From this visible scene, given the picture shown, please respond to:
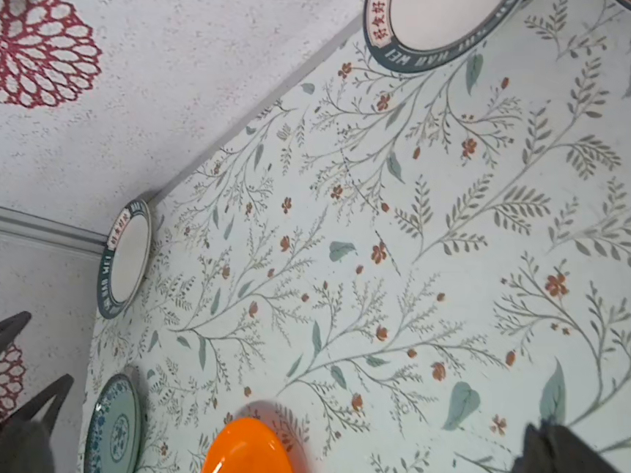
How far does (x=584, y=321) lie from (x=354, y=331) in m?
0.177

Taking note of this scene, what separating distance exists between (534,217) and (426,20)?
201 millimetres

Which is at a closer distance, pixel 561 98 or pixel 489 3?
pixel 561 98

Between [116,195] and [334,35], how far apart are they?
48.2 cm

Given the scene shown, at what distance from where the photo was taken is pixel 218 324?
56.9cm

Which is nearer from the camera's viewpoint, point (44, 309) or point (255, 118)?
point (255, 118)

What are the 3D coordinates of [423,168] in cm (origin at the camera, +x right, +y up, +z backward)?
(8.8, 5.4, -40.1)

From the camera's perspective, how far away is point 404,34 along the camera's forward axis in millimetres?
441

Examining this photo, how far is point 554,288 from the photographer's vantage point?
0.312 m

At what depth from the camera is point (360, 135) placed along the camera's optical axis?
0.465 meters

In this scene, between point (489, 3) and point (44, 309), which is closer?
point (489, 3)

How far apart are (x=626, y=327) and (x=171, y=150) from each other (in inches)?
24.46

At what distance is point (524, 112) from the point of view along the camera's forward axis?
1.137 ft

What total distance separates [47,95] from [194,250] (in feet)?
0.885

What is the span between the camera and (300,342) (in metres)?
0.467

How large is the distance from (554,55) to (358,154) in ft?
0.598

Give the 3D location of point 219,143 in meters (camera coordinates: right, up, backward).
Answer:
(-0.136, 0.126, -0.683)

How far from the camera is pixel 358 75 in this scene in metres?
0.487

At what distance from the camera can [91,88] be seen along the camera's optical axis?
60.6 centimetres

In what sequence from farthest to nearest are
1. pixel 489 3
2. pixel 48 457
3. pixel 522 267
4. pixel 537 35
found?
pixel 489 3, pixel 537 35, pixel 522 267, pixel 48 457

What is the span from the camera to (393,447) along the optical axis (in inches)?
14.68

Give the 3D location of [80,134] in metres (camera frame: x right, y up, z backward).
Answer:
(-0.338, 0.140, -0.682)

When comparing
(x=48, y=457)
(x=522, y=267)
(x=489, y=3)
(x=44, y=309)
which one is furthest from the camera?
(x=44, y=309)
